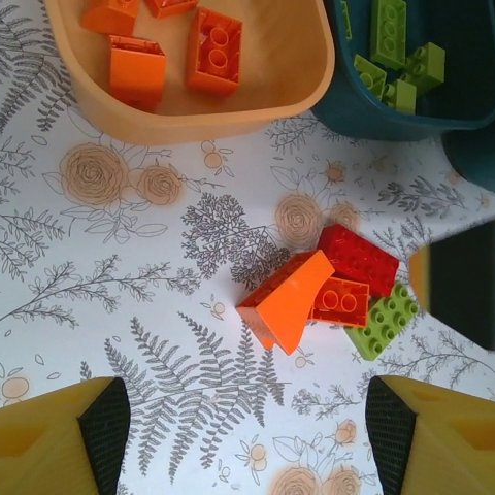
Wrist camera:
As viewed by the camera, the gripper fingers sit, relative to the orange tub seen at (288, 62), on the left.
direction to move the orange tub seen at (288, 62) to reach the light green brick seen at (425, 66), left or right: right
